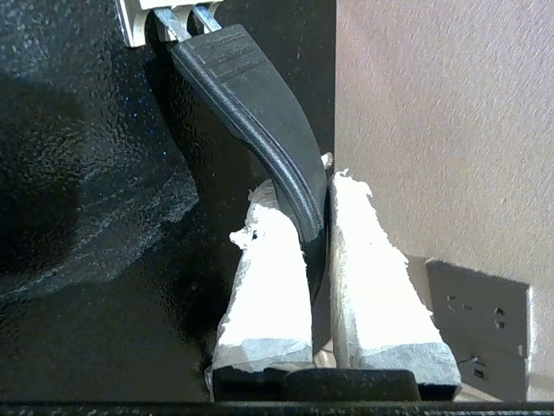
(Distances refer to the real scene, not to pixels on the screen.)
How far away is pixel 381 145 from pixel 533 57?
13.2 centimetres

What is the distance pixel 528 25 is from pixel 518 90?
0.039 m

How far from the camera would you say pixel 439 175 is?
0.322 meters

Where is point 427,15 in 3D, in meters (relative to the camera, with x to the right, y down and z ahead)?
(0.104, -0.133, 0.262)

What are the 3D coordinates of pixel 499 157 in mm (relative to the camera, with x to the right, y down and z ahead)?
(166, -37, 282)

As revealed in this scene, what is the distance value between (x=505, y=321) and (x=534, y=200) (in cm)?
13.1

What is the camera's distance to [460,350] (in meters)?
0.402

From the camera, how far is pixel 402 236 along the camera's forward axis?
15.03 inches

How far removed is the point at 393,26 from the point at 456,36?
4.7 centimetres

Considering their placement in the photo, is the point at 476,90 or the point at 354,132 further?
the point at 354,132

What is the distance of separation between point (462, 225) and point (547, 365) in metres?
0.162

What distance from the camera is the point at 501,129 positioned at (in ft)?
0.887

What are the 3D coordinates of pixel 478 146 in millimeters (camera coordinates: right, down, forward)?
(153, -47, 288)

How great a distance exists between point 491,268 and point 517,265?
22 millimetres

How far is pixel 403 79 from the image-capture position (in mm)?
298

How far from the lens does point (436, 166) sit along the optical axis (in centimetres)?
31.9

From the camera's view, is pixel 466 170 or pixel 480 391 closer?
pixel 466 170

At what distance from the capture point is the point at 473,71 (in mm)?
262

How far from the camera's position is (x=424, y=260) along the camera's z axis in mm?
380

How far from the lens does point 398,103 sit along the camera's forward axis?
1.021 feet
